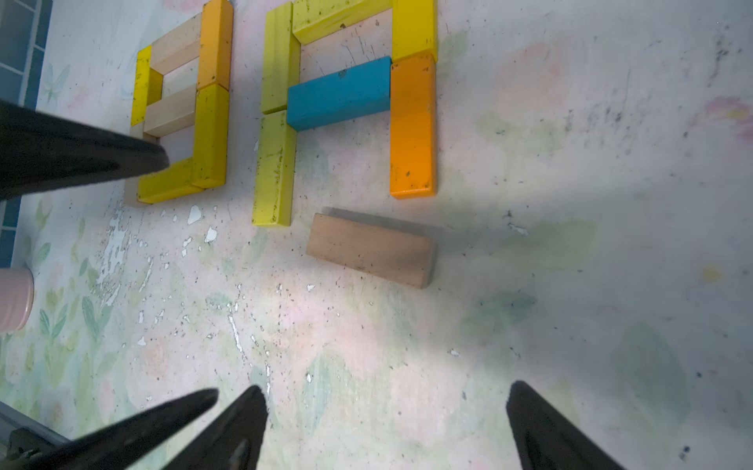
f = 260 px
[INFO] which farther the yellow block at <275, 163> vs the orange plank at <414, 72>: the yellow block
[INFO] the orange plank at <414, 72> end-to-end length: 92 millimetres
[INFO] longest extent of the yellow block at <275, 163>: 91 millimetres
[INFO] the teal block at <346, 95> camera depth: 198 millimetres
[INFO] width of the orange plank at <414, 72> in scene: 30 millimetres
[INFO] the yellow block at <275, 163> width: 32 millimetres
